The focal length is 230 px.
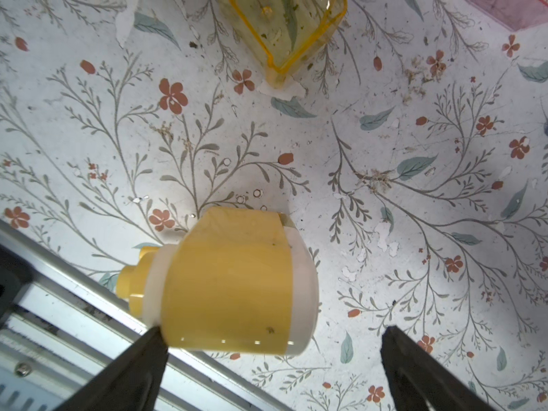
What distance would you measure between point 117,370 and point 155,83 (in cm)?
14.3

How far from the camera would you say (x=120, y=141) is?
0.152 meters

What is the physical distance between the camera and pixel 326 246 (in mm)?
178

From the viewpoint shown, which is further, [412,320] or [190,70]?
[412,320]

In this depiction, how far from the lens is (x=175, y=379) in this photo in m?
0.195

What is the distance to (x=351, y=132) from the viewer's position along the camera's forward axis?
16.1 centimetres

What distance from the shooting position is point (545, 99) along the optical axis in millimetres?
165

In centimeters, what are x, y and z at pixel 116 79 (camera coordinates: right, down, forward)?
(-9.7, -7.3, 14.4)

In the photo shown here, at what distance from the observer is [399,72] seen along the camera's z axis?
0.154 m

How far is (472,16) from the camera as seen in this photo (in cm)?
15.0

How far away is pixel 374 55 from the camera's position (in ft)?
0.495

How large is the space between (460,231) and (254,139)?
0.587 ft

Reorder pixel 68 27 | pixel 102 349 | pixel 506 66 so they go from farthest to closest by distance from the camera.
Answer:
pixel 102 349 > pixel 506 66 > pixel 68 27

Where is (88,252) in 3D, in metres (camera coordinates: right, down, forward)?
(-0.132, 0.031, 0.167)

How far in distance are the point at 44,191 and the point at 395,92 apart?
245mm

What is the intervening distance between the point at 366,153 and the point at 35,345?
282 mm

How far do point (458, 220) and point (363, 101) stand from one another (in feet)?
0.394

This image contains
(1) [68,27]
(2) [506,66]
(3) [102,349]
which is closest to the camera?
(1) [68,27]

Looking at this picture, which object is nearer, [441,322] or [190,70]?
[190,70]

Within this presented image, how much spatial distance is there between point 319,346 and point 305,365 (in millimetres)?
22

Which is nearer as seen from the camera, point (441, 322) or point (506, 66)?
point (506, 66)

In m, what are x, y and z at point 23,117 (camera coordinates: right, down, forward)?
(-0.155, -0.051, 0.145)

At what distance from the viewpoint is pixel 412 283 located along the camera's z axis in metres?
0.191
